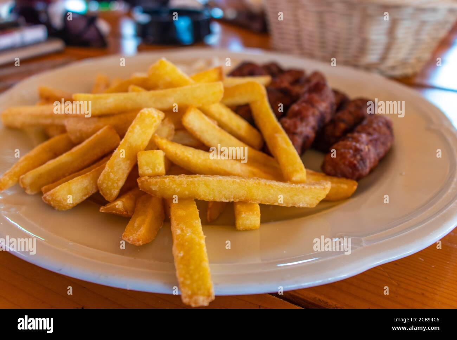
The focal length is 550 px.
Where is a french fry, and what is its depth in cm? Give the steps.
Location: (235, 190)
Endpoints: (138, 184), (326, 193)
Span in pixels = √((326 − 138)² + (193 − 184)²) = 188 px
Real span ≈ 9.1 cm
Depth = focal length × real span / span in pixels = 550 × 9.1 / 188 = 26.6 cm
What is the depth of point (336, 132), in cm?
35.5
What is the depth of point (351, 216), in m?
0.281
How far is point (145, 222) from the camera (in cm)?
26.1
